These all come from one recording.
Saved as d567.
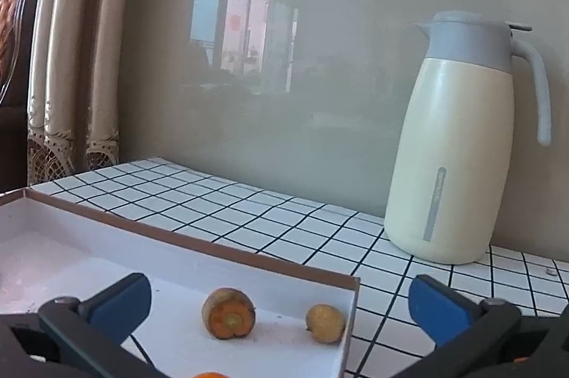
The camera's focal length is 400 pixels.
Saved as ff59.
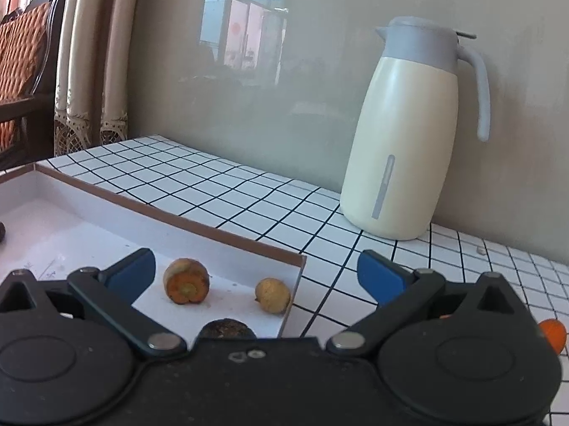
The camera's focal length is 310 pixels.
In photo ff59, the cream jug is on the right.
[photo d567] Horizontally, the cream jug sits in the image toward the right.
